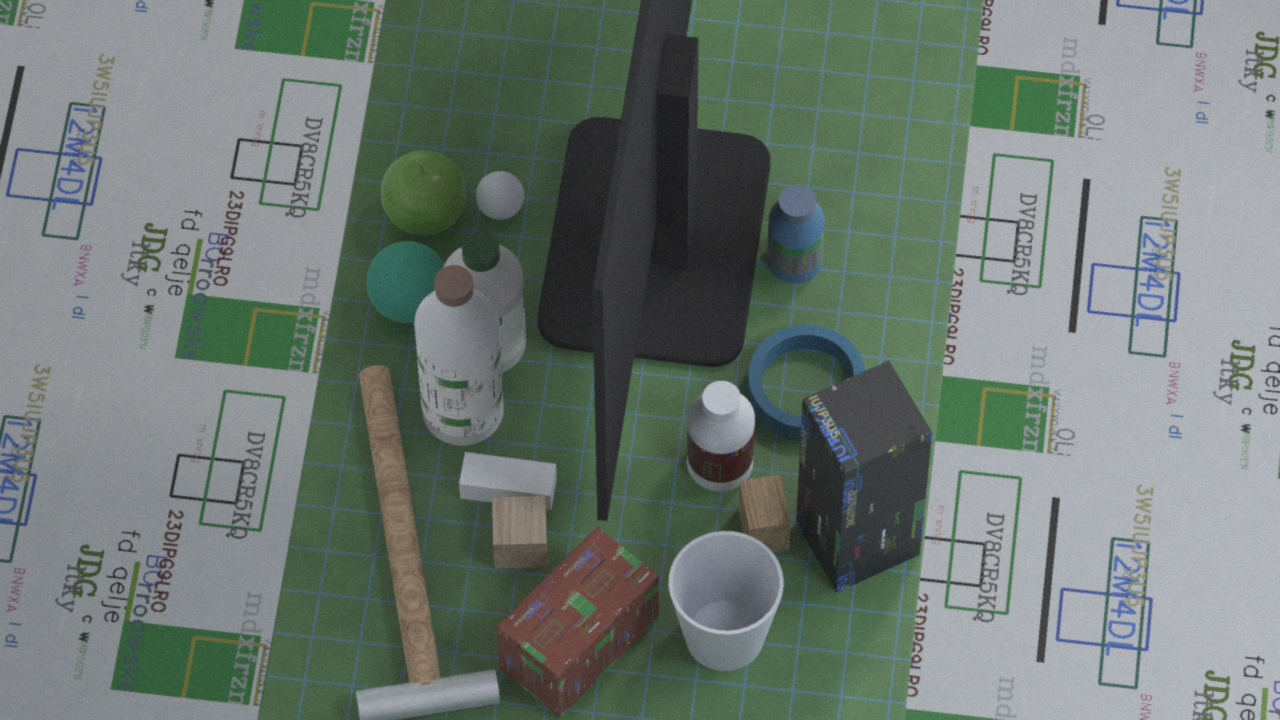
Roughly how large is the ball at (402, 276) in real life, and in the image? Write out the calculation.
Real size ≈ 6.5 cm
Edge pixels: (383, 315), (419, 243)
Size in pixels = √((419 - 383)² + (315 - 243)²) = 80 px
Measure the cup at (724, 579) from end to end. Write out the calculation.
Real size ≈ 10.7 cm
Edge pixels: (709, 533), (751, 660)
Size in pixels = √((751 - 709)² + (660 - 533)²) = 134 px
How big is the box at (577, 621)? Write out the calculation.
Real size ≈ 13.6 cm
Edge pixels: (517, 682), (639, 560)
Size in pixels = √((639 - 517)² + (682 - 560)²) = 173 px
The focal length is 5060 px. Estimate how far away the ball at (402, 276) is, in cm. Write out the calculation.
Depth = focal length × real size / size in pixels = 5060 × 6.5 / 80 = 411.1 cm
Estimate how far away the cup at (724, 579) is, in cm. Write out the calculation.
Depth = focal length × real size / size in pixels = 5060 × 10.7 / 134 = 404.0 cm
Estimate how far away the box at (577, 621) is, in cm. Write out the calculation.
Depth = focal length × real size / size in pixels = 5060 × 13.6 / 173 = 397.8 cm
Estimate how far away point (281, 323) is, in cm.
512.5
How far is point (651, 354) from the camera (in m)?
4.110
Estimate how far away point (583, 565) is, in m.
3.942
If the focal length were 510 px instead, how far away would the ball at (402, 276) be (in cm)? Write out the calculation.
Depth = focal length × real size / size in pixels = 510 × 6.5 / 80 = 41.4 cm
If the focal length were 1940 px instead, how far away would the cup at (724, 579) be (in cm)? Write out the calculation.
Depth = focal length × real size / size in pixels = 1940 × 10.7 / 134 = 154.9 cm
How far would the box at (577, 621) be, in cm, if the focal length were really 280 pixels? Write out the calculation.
Depth = focal length × real size / size in pixels = 280 × 13.6 / 173 = 22.0 cm
